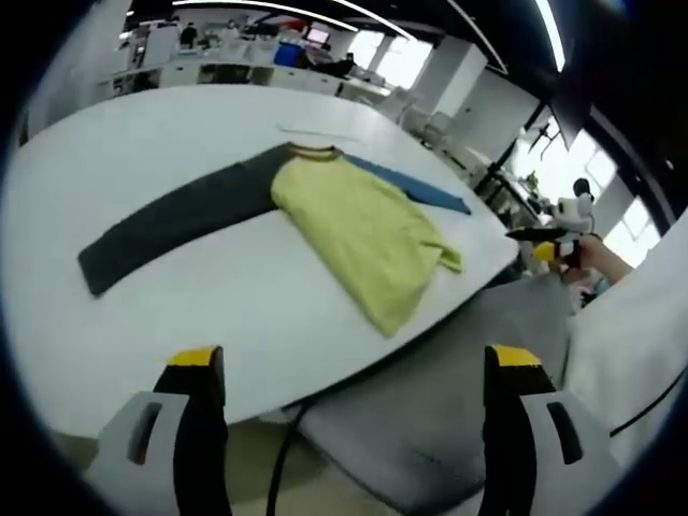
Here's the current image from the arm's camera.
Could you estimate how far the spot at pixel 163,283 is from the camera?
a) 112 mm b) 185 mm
b)
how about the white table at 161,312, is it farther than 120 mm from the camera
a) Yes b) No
a)
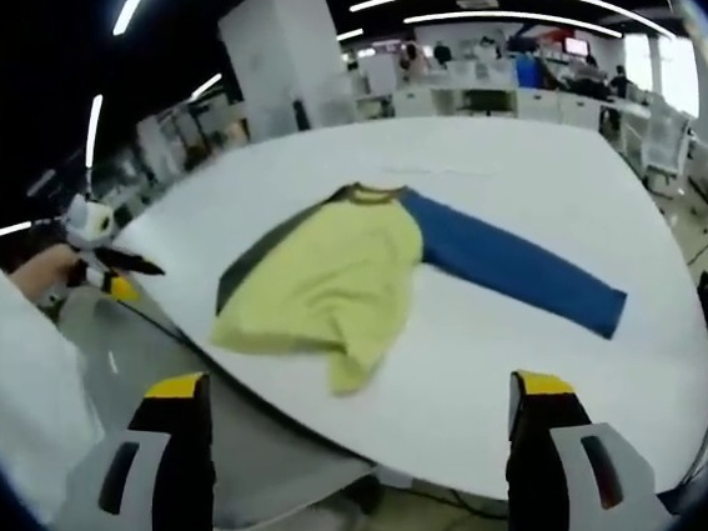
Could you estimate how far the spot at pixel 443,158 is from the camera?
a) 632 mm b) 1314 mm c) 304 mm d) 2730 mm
a)
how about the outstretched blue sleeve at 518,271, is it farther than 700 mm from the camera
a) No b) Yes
a)
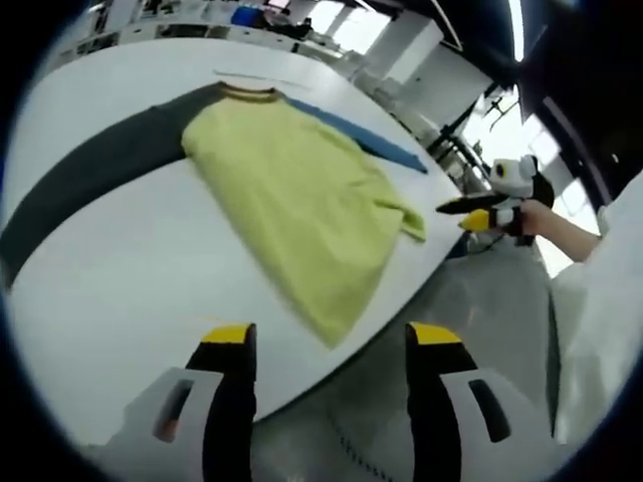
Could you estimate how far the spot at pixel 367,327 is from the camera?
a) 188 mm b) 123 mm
a)
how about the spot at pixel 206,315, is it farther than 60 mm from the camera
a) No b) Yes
b)
